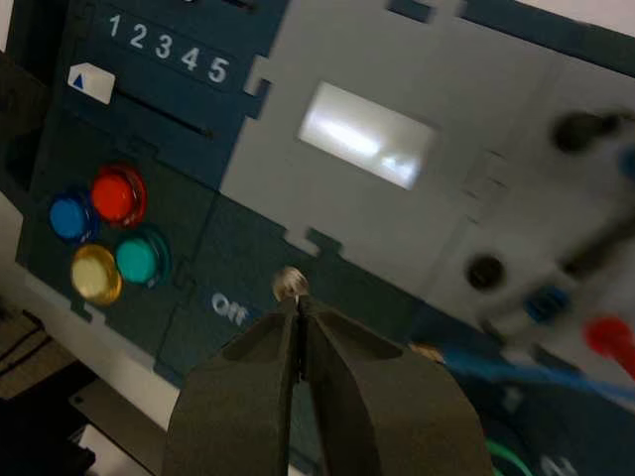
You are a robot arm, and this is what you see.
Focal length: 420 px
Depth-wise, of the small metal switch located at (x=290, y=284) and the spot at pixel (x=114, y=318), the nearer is the small metal switch located at (x=290, y=284).
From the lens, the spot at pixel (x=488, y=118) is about 15.8 centimetres away.
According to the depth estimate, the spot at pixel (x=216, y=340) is 20.5 centimetres from the camera.
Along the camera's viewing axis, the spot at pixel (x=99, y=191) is 19.6 centimetres out.
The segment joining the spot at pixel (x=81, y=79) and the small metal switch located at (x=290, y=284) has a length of 13.3 centimetres.
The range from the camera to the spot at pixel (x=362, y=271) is 18.0 centimetres.
